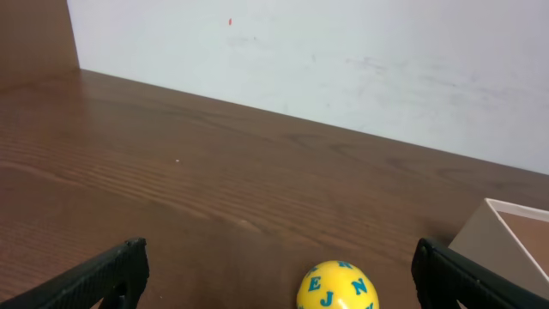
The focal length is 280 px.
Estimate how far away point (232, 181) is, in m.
0.39
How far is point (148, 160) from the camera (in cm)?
40.0
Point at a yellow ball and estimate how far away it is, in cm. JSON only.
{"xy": [336, 287], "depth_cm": 20.7}
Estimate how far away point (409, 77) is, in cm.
52.7
